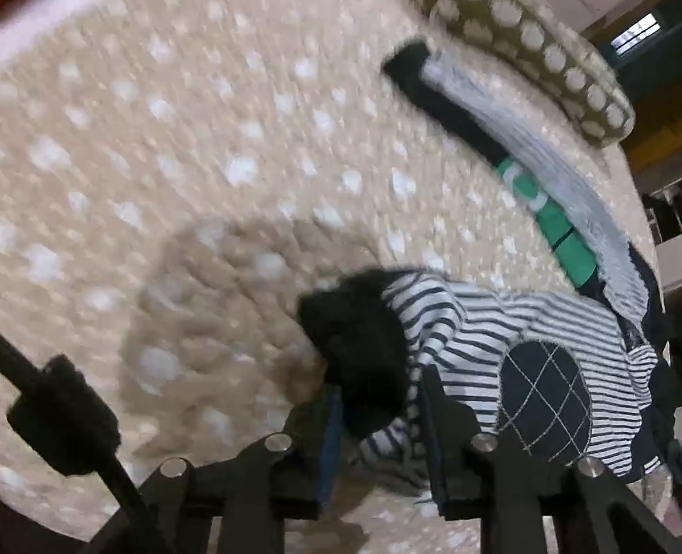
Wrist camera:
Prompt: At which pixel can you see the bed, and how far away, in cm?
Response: (x=158, y=156), 13.2 cm

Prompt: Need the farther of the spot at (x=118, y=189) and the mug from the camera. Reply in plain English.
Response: The camera can't see the mug from here.

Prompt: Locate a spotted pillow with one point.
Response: (x=523, y=36)

